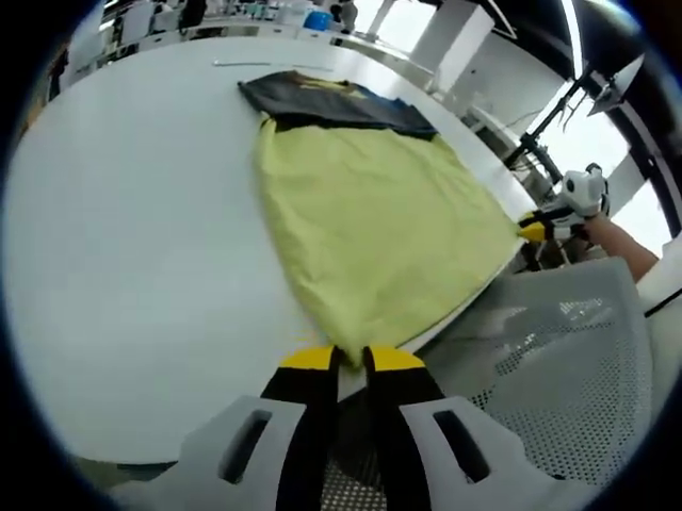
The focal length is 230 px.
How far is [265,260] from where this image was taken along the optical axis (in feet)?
0.44

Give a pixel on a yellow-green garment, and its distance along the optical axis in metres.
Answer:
[373, 213], 0.188 metres

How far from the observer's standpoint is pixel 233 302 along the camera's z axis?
0.11 metres

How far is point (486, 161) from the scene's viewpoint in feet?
1.50

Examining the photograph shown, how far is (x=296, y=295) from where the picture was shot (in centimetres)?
13.1

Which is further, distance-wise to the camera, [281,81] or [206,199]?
[281,81]

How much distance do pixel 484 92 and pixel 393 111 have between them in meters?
4.87

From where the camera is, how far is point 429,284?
172 mm

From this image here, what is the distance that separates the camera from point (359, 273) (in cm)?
15.3

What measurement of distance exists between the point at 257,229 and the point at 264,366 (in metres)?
0.09

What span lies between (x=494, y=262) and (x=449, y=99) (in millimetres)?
4049

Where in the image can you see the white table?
[139, 234]

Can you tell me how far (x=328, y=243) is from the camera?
0.509ft

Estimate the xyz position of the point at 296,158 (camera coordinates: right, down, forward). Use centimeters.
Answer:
(-4.8, -8.2, 18.7)

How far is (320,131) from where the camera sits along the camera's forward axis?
22.7 cm

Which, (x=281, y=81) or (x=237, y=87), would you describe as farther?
(x=281, y=81)

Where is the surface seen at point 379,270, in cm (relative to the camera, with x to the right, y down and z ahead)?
(2.1, 1.5, 16.0)

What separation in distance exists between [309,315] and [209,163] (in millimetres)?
152

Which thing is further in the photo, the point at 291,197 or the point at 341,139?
the point at 341,139
